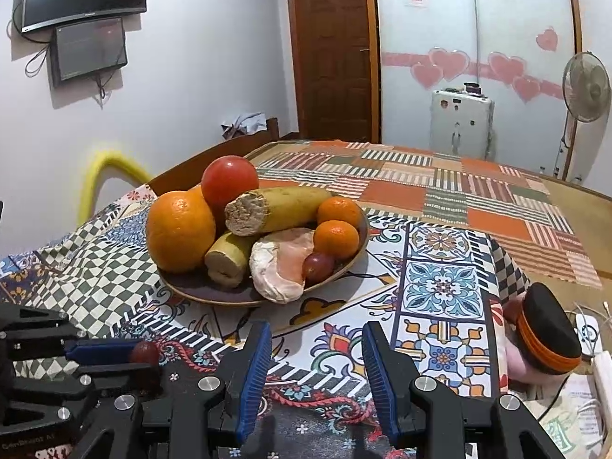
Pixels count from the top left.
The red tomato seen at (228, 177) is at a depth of 8 inches.
